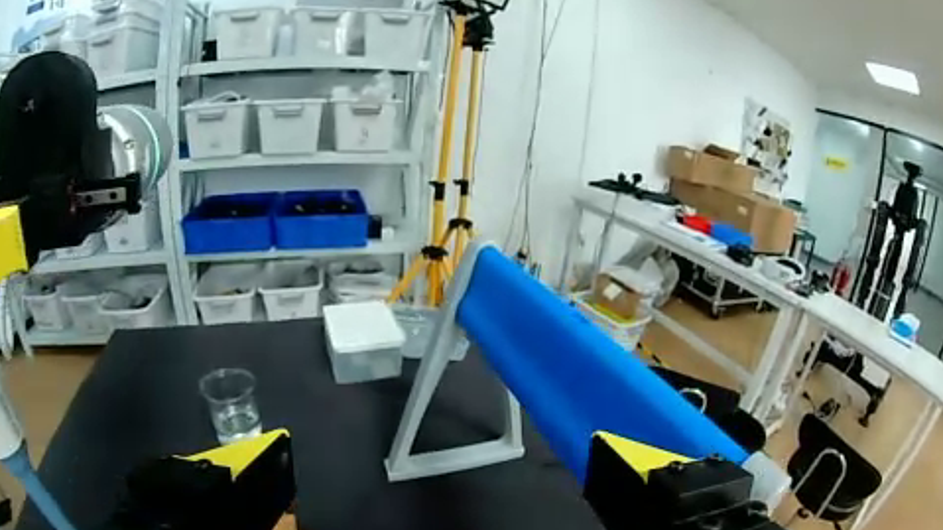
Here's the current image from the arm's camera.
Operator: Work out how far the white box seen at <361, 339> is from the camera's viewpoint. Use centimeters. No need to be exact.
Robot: 58 cm.
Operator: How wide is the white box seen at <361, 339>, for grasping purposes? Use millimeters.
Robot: That'd be about 111 mm.
